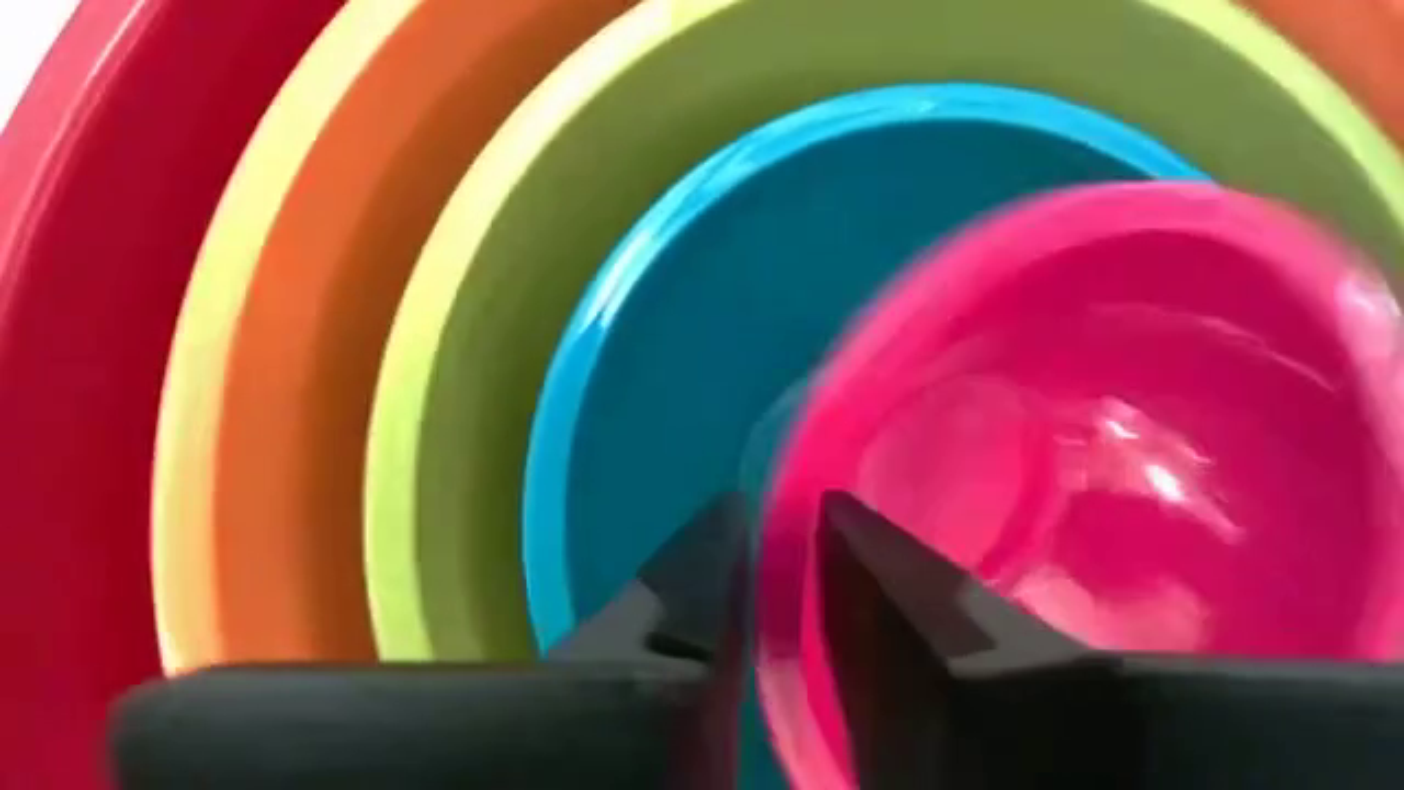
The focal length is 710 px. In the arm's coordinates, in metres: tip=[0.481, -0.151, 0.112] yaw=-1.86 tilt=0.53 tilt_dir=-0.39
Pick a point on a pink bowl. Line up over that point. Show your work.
Pink bowl: at (1095, 439)
Where the gripper would land: (771, 518)
Error right in the picture ≈ 0.060 m
Error up in the picture ≈ 0.014 m
Picture right, in the arm's axes = (cos(yaw), sin(yaw)) = (cos(-1.86), sin(-1.86)) = (-0.285, -0.958)
Picture up, in the arm's axes = (-sin(yaw), cos(yaw)) = (0.958, -0.285)
Move = error right × picture right + error up × picture up = 0.060 × (-0.285, -0.958) + 0.014 × (0.958, -0.285) = (-0.004, -0.061) m
Goal = tip + move = (0.481, -0.151) + (-0.004, -0.061) = (0.477, -0.212) m
Distance to move = √((-0.004)² + (-0.061)²) = 0.061 m
Already lined up (within 0.02 m)? 0.061 ≥ 0.02, so no
